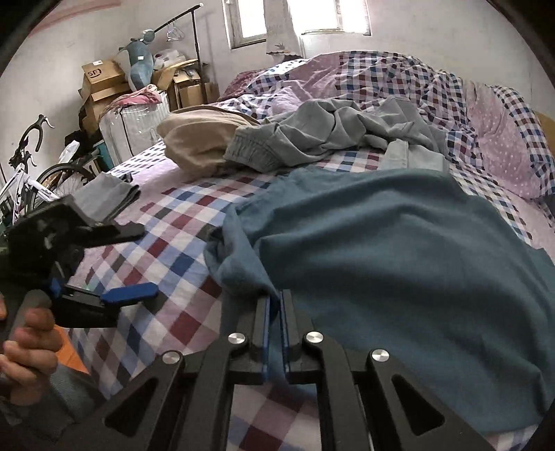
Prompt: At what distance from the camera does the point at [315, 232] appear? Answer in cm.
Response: 17.7 centimeters.

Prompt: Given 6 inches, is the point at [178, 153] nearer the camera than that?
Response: No.

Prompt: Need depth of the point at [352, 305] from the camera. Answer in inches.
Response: 5.7 inches.

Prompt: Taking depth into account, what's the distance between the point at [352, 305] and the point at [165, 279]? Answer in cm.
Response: 17.7 centimeters.

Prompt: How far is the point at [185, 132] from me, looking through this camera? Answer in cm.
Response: 32.9 centimeters.

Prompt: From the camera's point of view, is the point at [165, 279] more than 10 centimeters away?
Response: Yes.

